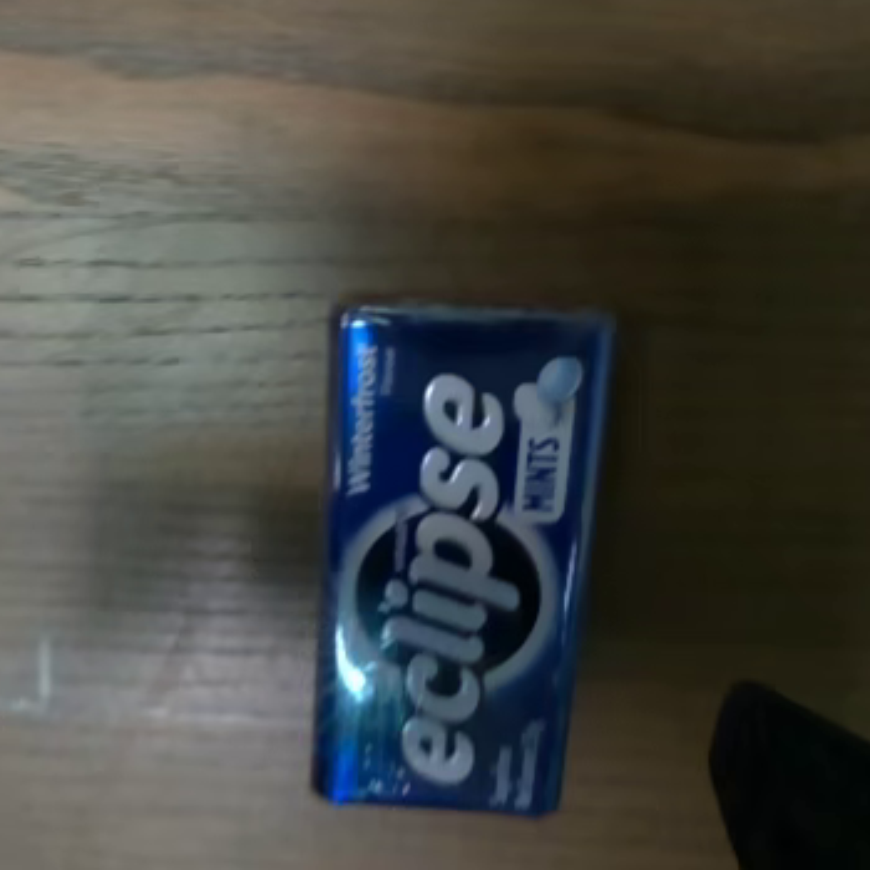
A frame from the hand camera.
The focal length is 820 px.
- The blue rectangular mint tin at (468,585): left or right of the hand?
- Right, no doubt.
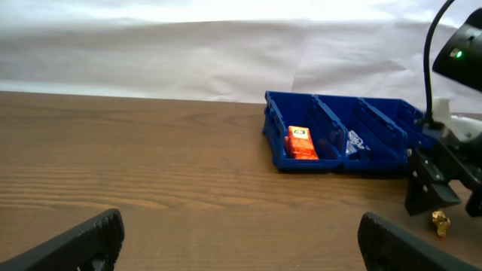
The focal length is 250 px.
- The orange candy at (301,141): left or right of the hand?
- Right, no doubt.
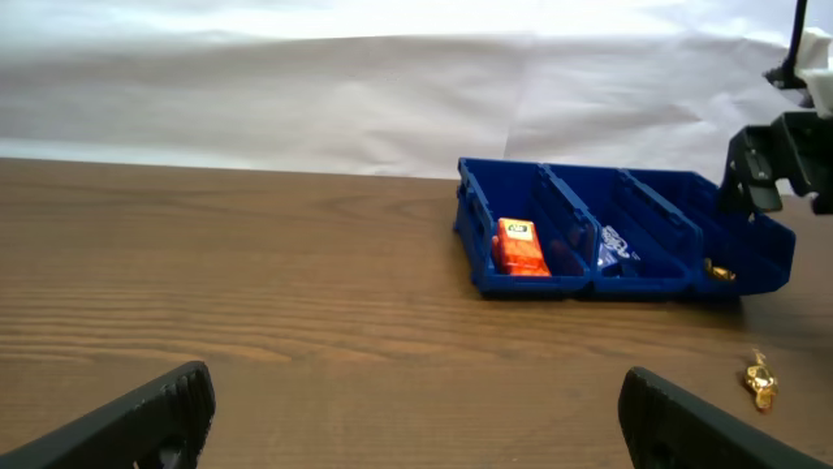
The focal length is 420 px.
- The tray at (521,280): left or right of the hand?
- Right, no doubt.
